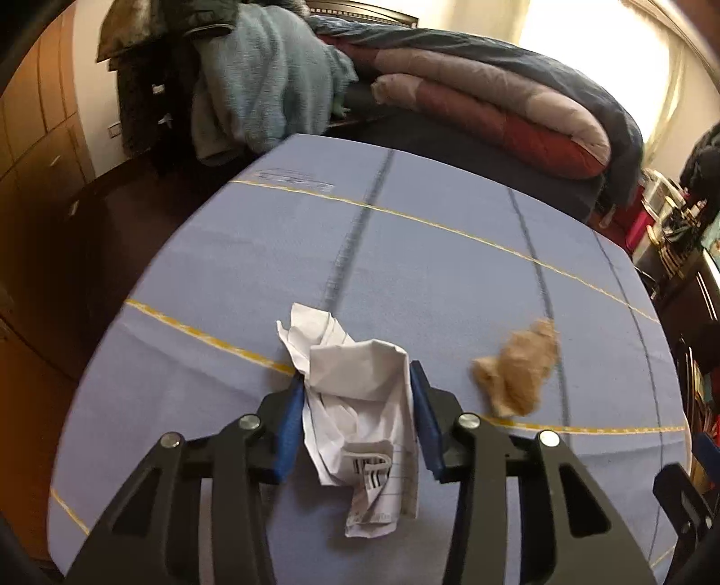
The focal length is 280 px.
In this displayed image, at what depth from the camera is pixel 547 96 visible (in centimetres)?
30.4

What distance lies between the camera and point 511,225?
25.8 centimetres

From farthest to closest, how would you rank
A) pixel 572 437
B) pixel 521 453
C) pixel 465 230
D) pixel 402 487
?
pixel 465 230 → pixel 572 437 → pixel 402 487 → pixel 521 453

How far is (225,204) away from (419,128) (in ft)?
1.664

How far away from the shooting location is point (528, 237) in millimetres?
249

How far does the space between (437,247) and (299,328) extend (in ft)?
0.450

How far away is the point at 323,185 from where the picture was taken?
25.1 centimetres

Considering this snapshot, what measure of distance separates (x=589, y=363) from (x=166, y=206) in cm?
155.1

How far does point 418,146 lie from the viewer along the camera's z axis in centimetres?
56.0

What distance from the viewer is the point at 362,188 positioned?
0.254 meters

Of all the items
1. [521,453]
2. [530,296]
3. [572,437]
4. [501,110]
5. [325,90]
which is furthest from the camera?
[325,90]

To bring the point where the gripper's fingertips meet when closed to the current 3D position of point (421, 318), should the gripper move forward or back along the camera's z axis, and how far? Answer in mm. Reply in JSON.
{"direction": "forward", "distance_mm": 38}

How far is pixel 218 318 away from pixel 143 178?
188.5cm

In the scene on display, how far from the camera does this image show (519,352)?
0.127 meters

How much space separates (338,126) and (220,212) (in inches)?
19.68

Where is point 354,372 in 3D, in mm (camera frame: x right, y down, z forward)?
(-3, 29, 106)

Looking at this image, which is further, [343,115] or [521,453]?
[343,115]

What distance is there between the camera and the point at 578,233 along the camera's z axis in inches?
11.37

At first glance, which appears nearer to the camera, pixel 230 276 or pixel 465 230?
pixel 230 276

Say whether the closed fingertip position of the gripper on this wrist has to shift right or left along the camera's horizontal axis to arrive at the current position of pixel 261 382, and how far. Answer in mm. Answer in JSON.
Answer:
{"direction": "left", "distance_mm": 51}

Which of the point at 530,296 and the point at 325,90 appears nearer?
the point at 530,296

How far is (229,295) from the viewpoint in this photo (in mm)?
161

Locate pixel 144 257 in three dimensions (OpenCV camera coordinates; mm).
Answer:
(-901, -173, 881)

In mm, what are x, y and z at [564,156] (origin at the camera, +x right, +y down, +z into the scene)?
(355, -249, 335)

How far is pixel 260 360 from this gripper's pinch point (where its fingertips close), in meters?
0.054

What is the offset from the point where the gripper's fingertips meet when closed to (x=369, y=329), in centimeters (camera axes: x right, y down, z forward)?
(0.5, -1.7, 2.9)

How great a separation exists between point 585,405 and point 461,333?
0.380 ft
